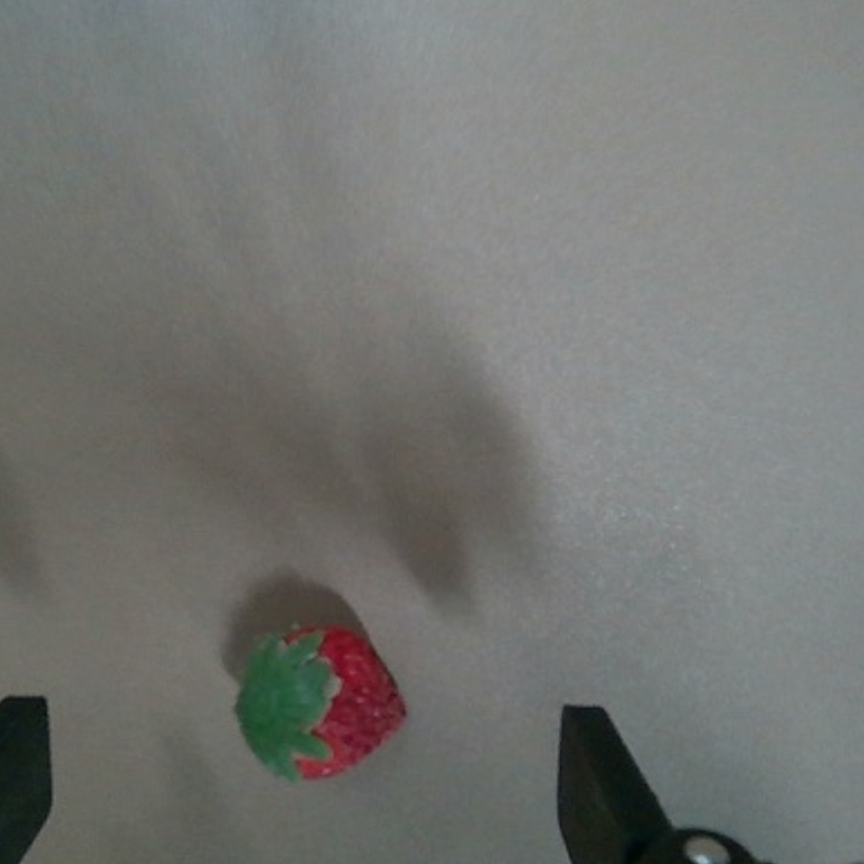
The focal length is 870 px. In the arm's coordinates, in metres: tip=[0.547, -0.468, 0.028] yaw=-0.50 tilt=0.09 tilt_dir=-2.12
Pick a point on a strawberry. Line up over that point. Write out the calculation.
Strawberry: pixel (321, 701)
Where the gripper would land: (309, 726)
Gap right in the image ≈ 0.002 m
Gap up in the image ≈ 0.005 m
Image right, in the arm's axes = (cos(yaw), sin(yaw)) = (cos(-0.50), sin(-0.50)) = (0.878, -0.479)
Image up, in the arm's axes = (-sin(yaw), cos(yaw)) = (0.479, 0.878)
Move = gap right · image right + gap up · image up = 0.002 · (0.878, -0.479) + 0.005 · (0.479, 0.878) = (0.004, 0.003) m
Target = tip + move = (0.547, -0.468) + (0.004, 0.003) = (0.551, -0.465) m
Length of the move = √(0.004² + 0.003²) = 0.005 m
Lined up before moving (within 0.02 m)? 0.005 < 0.02, so yes
